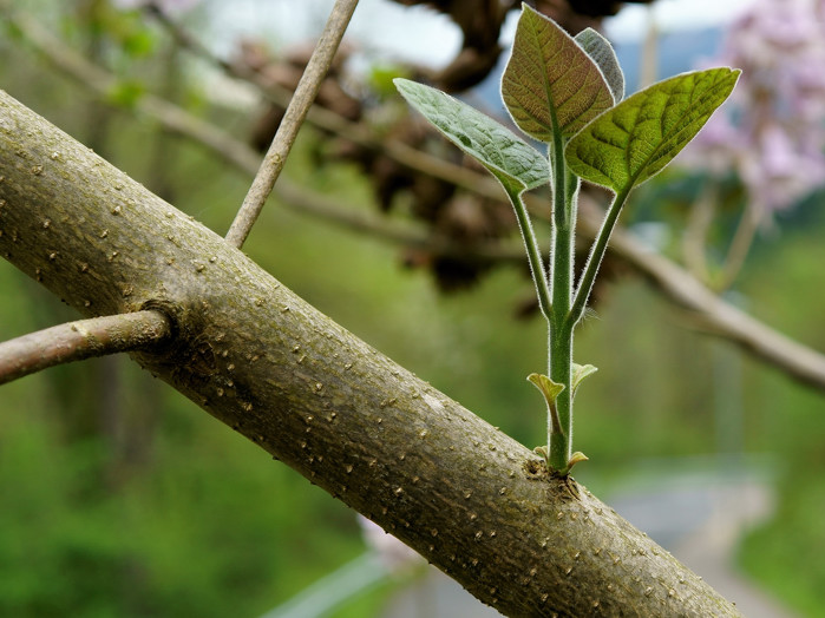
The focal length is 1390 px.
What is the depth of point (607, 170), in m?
0.312
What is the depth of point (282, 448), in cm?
32.2
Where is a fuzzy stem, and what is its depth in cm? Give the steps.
Position in the image: (562, 307)
Opposite edges: (560, 474), (562, 137)
Size in pixels = sqrt((562 - 560)^2 + (474 - 137)^2) = 337 px
Physical size: about 7.6 cm
Distance from the camera = focal length * physical size / size in pixels = 1390 * 7.6 / 337 = 31.3 cm
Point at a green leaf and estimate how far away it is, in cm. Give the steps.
Position in the image: (647, 130)
Opposite edges: (574, 172), (739, 71)
Size in pixels = sqrt((739 - 574)^2 + (172 - 71)^2) = 193 px
Physical size: about 4.2 cm
Distance from the camera = focal length * physical size / size in pixels = 1390 * 4.2 / 193 = 30.2 cm
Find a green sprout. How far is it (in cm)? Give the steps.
Position in the image: (578, 150)
Opposite edges: (550, 468), (585, 30)
Size in pixels = sqrt((585 - 550)^2 + (468 - 30)^2) = 439 px
Physical size: about 9.9 cm
Distance from the camera = focal length * physical size / size in pixels = 1390 * 9.9 / 439 = 31.3 cm
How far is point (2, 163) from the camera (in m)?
0.313
